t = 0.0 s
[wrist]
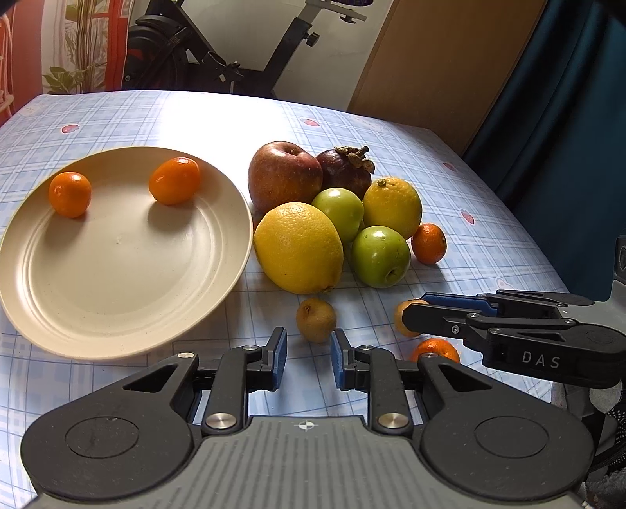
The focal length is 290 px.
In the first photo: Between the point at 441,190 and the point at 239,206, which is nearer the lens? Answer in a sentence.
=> The point at 239,206 and the point at 441,190 differ in depth, and the closer of them is the point at 239,206.
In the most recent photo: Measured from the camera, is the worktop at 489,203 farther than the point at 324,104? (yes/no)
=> no
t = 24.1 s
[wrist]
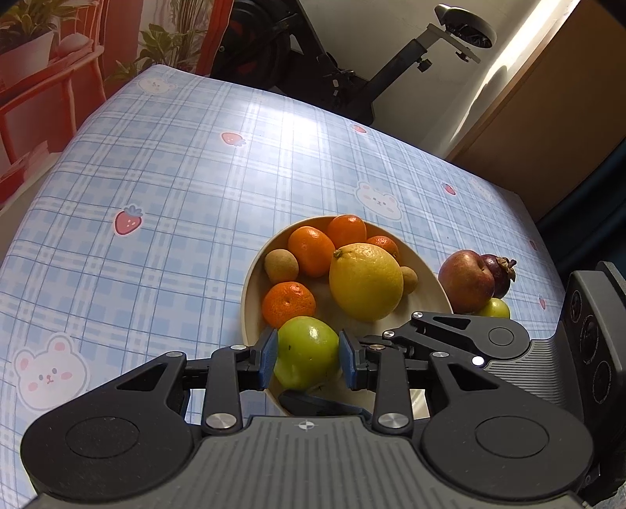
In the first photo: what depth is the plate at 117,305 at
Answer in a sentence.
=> Measured from the camera, the plate at 117,305 is 15.4 cm away.
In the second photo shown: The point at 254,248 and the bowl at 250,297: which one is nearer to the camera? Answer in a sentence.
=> Checking the point at 254,248 against the bowl at 250,297, the one with less depth is the bowl at 250,297.
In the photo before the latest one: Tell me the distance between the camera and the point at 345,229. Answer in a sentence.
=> From the lens, the point at 345,229 is about 22.3 cm away.
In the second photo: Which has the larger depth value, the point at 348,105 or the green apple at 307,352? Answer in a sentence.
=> Given the point at 348,105 and the green apple at 307,352, the farther one from the lens is the point at 348,105.
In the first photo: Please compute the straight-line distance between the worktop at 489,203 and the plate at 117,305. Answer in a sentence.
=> The real-world distance between the worktop at 489,203 and the plate at 117,305 is approximately 54.4 cm.
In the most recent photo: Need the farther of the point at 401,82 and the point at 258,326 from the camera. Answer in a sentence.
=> When the point at 401,82 and the point at 258,326 are compared by camera distance, the farther is the point at 401,82.
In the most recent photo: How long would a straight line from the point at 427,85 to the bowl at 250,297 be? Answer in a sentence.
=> Between the point at 427,85 and the bowl at 250,297, the distance is 124.0 cm.
